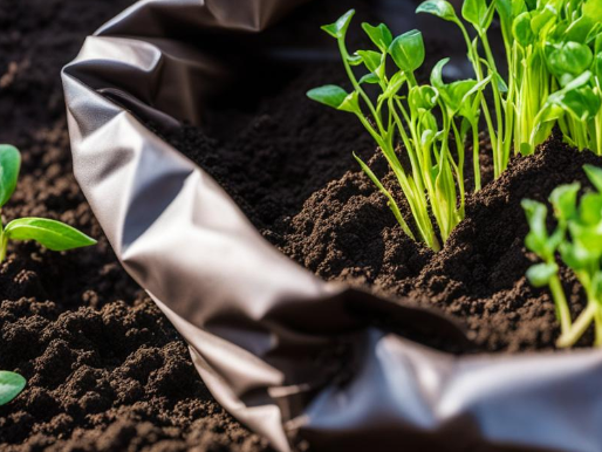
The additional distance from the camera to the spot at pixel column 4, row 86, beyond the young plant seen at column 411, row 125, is 172 mm.
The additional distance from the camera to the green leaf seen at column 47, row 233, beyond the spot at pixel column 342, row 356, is 91 mm.
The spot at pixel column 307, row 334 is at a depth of 495 mm.
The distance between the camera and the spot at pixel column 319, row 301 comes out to 482 mm.
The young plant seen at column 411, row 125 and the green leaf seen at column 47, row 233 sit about 160 mm from each other.
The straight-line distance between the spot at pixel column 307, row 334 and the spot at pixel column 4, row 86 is 302 mm.
